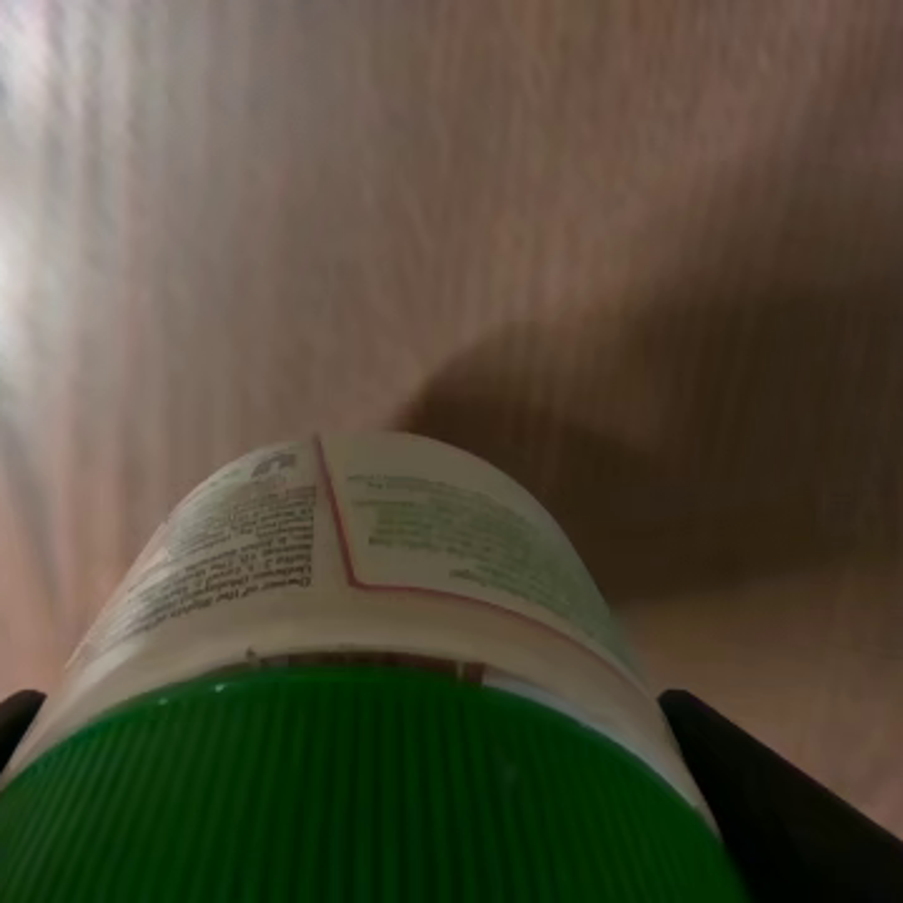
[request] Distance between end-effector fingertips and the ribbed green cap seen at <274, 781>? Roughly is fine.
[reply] 42 mm
